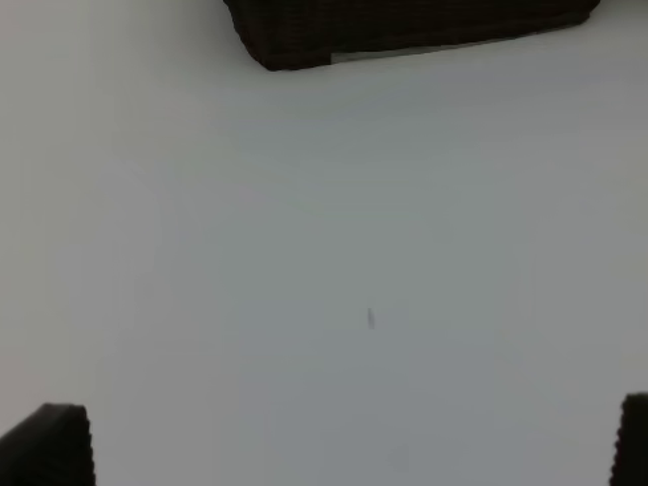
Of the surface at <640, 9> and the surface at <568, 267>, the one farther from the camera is the surface at <640, 9>.
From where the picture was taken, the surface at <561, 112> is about 49.4 centimetres away.
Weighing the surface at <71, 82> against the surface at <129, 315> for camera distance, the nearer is the surface at <129, 315>.
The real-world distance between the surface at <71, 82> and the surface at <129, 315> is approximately 19.1 centimetres.
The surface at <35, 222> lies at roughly 45.9 centimetres from the camera.
